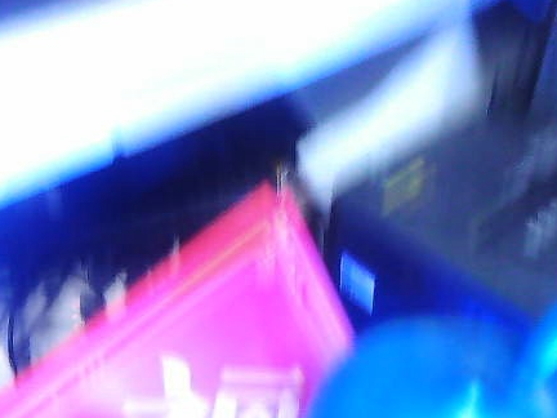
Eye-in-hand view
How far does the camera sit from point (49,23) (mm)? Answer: Roughly 384 mm
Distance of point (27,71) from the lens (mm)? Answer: Roughly 380 mm
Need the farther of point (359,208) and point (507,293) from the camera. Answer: Point (359,208)
